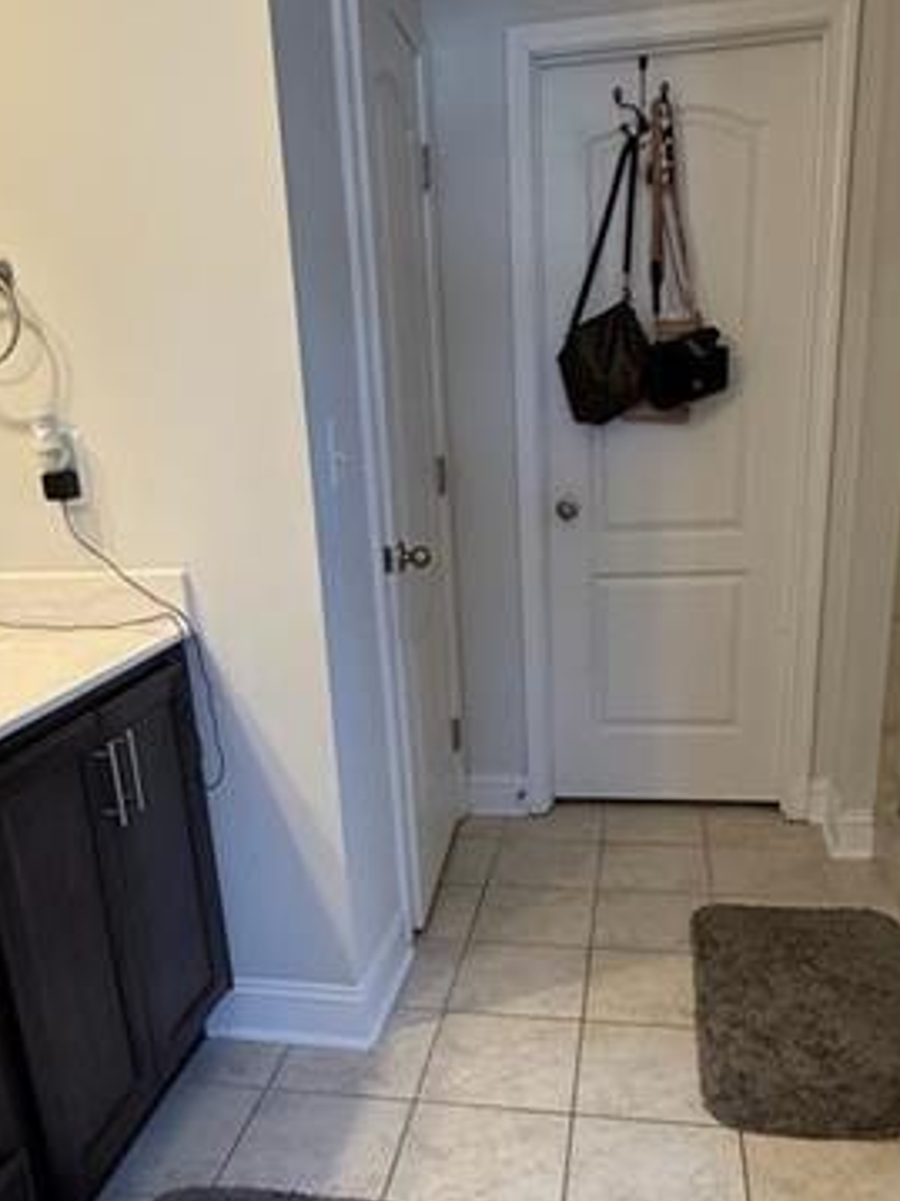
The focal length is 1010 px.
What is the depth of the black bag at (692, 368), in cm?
265.4
